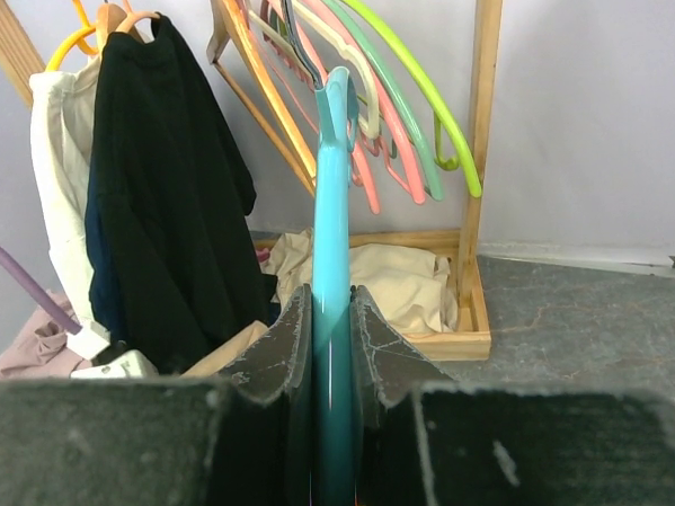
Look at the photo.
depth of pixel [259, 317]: 0.596 m
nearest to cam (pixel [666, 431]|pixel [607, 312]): pixel [666, 431]
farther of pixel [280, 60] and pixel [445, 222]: pixel [445, 222]
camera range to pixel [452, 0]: 0.536 m
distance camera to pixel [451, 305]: 0.702 m
